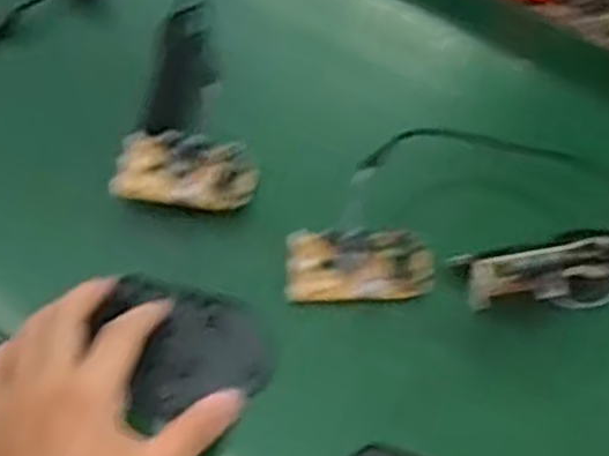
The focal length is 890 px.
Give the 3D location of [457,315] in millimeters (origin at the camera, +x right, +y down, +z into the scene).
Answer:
(91, 52, 521)

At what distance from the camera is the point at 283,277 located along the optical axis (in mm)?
531

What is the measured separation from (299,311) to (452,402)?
0.340ft

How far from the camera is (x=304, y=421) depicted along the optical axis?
500 millimetres

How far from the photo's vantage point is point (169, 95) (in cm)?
59.6

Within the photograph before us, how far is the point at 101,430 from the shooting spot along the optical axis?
0.440 meters

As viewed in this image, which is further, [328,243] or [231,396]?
[328,243]

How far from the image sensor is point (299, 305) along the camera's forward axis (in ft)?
1.714

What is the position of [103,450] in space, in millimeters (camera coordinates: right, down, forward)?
(-97, 108, 433)

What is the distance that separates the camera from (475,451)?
486 mm

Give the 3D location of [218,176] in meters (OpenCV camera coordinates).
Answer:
(-0.053, -0.032, 0.561)

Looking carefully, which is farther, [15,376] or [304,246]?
[304,246]

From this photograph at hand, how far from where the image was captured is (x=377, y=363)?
0.514 meters

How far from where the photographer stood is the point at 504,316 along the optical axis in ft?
1.702

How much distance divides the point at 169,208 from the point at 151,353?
0.115 meters

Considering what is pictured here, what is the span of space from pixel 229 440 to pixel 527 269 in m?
0.190

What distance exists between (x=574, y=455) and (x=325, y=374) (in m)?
0.146

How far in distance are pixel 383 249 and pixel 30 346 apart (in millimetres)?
205

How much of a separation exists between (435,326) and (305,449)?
0.344 ft

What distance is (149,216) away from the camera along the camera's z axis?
0.585 m
